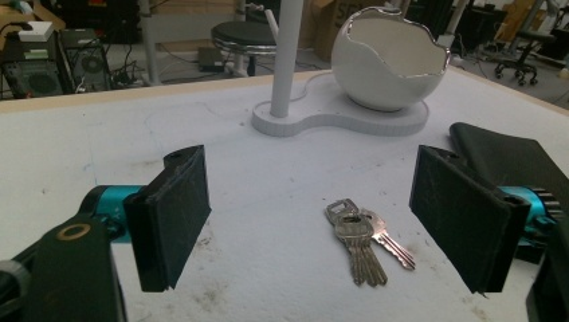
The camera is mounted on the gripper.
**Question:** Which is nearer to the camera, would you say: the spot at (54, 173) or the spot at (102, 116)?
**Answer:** spot at (54, 173)

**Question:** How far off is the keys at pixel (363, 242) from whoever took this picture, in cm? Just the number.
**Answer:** 21.0

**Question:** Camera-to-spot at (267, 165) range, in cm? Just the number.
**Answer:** 27.0

